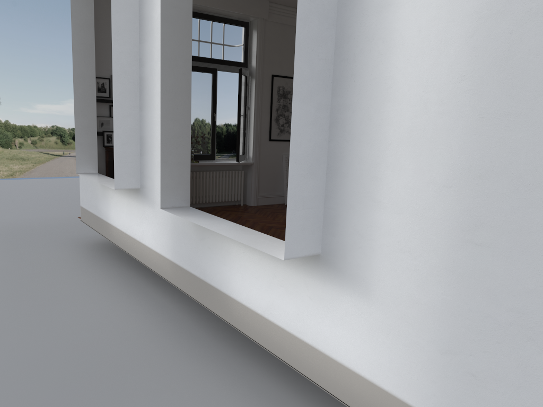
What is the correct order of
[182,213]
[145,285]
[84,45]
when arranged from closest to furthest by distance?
[182,213], [145,285], [84,45]

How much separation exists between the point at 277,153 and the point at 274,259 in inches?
261

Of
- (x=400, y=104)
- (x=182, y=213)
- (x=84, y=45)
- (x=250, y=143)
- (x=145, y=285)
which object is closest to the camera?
(x=400, y=104)

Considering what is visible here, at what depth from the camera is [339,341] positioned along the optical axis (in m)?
2.94

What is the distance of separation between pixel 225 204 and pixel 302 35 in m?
7.25

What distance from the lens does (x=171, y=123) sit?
13.8 ft

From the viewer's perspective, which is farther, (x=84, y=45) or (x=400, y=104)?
(x=84, y=45)

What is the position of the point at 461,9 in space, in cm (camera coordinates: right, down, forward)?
(86, -92, 213)

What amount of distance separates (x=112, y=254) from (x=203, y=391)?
13.6 ft

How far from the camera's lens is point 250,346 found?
4.47 meters

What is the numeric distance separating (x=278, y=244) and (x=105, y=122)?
545 centimetres

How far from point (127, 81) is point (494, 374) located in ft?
15.0

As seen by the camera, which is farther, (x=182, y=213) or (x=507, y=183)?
(x=182, y=213)

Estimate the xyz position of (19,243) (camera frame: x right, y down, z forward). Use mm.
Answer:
(-4092, 483, 7630)

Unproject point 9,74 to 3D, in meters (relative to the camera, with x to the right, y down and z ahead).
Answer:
(-5.37, -2.86, 9.63)

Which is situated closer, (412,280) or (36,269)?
(412,280)

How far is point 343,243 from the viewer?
284cm

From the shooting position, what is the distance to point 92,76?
6483 mm

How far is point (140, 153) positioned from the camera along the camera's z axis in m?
5.38

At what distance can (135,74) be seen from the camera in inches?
205

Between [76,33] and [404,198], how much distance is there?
18.2 feet

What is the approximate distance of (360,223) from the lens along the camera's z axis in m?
2.72

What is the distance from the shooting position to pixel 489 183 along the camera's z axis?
2080mm
